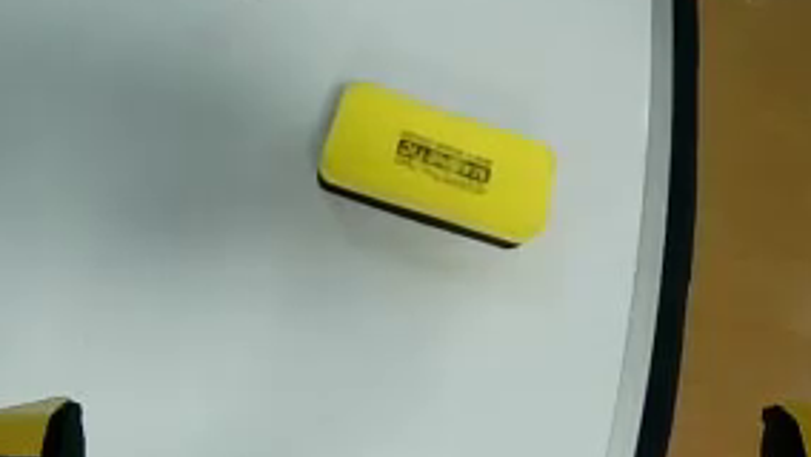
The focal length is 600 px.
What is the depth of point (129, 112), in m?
0.276
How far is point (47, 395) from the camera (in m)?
0.218
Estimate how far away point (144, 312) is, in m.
0.245
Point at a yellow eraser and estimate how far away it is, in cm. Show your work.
Location: (404, 155)
Edges: (329, 130), (546, 202)
Size in pixels = √((546 − 329)² + (202 − 130)²) = 229 px
Real size ≈ 10.8 cm
Distance from the camera = focal length × real size ÷ size in pixels = 600 × 10.8 ÷ 229 = 28.3 cm
